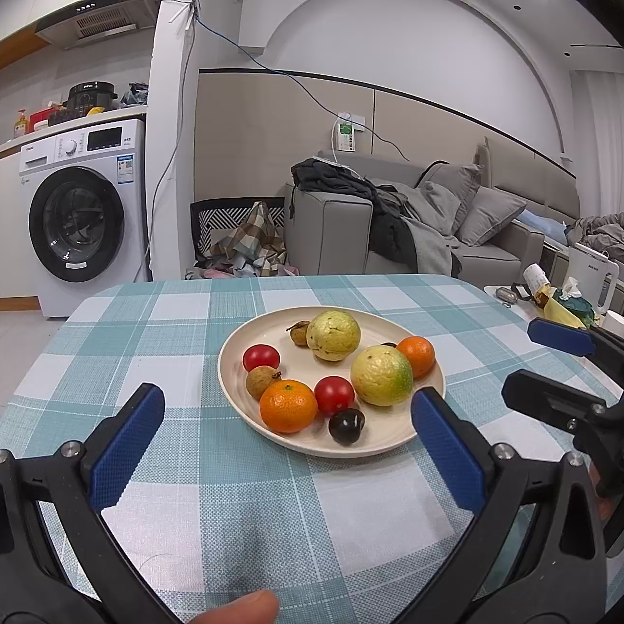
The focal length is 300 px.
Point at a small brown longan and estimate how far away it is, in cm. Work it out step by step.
Location: (263, 381)
Edge pixels: (248, 392), (272, 367)
Apparent size = √((272 − 248)² + (392 − 367)²) = 35 px
Physical size ≈ 2.7 cm
Distance from the camera = focal length × physical size / apparent size = 300 × 2.7 / 35 = 23.1 cm
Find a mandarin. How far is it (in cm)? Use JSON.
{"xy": [288, 406], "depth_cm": 18.5}
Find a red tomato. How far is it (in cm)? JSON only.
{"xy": [260, 357], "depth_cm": 24.5}
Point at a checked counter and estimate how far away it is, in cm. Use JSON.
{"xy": [178, 337], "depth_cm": 31.0}
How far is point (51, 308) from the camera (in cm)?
107.0
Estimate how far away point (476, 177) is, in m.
1.13
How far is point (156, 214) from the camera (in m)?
1.04
